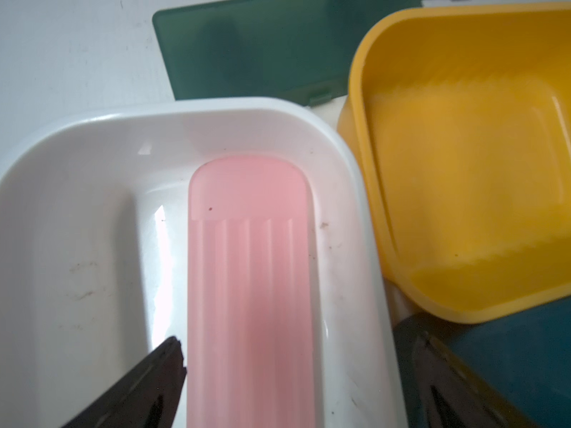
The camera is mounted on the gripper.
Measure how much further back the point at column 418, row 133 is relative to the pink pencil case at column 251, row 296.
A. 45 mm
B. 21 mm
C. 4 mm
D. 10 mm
A. 45 mm
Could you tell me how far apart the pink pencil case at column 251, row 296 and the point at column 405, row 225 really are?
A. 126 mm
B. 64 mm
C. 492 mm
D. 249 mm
A. 126 mm
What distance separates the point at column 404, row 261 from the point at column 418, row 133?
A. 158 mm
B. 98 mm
B. 98 mm
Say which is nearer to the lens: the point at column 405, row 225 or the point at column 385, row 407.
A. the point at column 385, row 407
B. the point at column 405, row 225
A. the point at column 385, row 407
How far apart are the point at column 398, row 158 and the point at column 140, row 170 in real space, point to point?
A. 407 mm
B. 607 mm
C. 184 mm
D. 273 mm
C. 184 mm
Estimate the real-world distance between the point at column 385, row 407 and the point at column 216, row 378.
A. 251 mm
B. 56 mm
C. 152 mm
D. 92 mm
D. 92 mm
